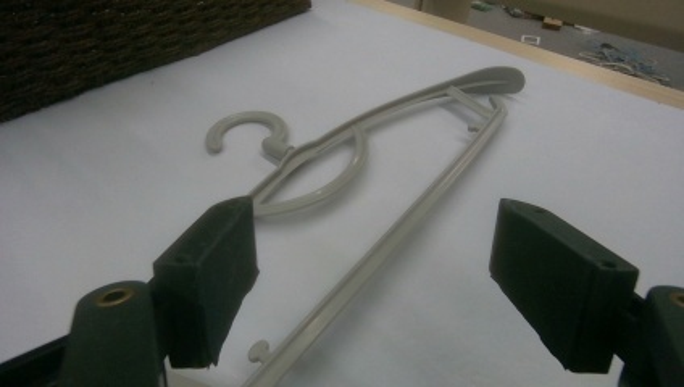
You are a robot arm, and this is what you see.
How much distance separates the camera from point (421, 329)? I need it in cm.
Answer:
18.3 cm
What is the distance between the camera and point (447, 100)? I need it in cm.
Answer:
33.2 cm
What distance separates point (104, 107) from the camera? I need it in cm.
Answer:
31.0 cm
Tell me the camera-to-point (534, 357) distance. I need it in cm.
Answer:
17.3 cm
